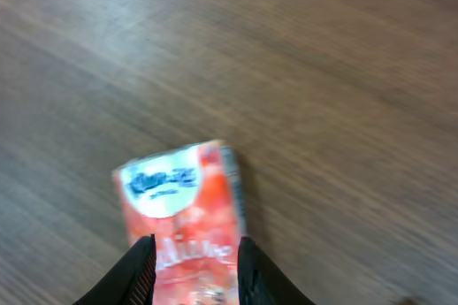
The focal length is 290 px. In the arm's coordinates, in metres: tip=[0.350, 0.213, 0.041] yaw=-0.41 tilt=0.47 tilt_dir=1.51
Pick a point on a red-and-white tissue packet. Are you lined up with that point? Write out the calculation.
Red-and-white tissue packet: at (182, 209)
Where the gripper would land: (205, 232)
Gap right in the picture ≈ -0.009 m
Gap up in the picture ≈ 0.009 m
Picture right, in the arm's axes = (cos(yaw), sin(yaw)) = (cos(-0.41), sin(-0.41)) = (0.917, -0.399)
Picture up, in the arm's axes = (-sin(yaw), cos(yaw)) = (0.399, 0.917)
Move = gap right × picture right + gap up × picture up = -0.009 × (0.917, -0.399) + 0.009 × (0.399, 0.917) = (-0.005, 0.012) m
New position = tip + move = (0.350, 0.213) + (-0.005, 0.012) = (0.345, 0.225) m
Distance to move = √((-0.005)² + 0.012²) = 0.013 m
Lined up (within 0.02 m)? 0.013 < 0.02, so yes
